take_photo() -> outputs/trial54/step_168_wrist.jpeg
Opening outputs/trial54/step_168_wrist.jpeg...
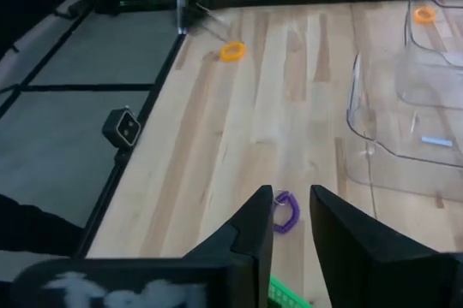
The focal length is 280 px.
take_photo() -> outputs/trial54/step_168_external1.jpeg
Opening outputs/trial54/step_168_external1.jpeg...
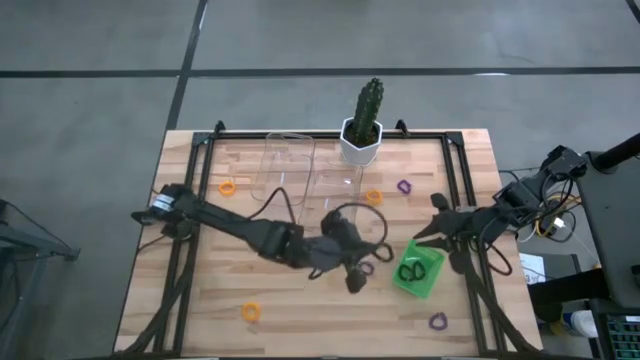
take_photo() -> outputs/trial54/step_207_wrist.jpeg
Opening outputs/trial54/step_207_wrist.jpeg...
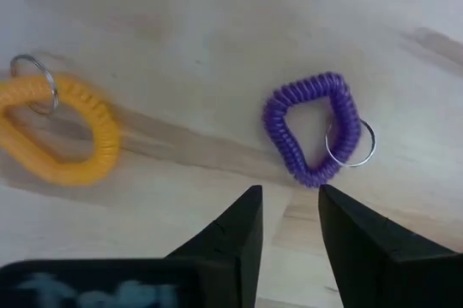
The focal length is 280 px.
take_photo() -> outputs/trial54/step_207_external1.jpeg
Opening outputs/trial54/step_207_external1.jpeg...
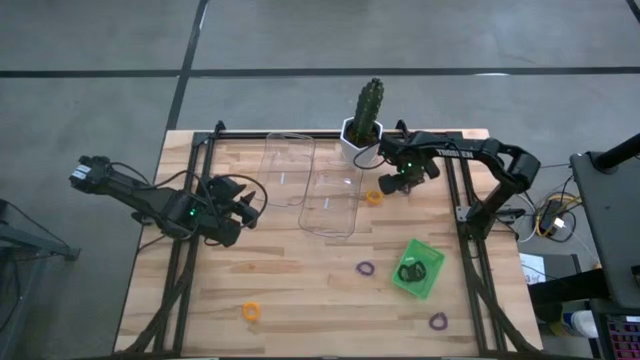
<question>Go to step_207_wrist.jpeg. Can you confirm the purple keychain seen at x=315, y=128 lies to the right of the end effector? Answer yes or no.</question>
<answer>yes</answer>
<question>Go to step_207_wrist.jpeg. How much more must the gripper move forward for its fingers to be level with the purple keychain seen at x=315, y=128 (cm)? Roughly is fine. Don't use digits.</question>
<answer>four centimetres</answer>
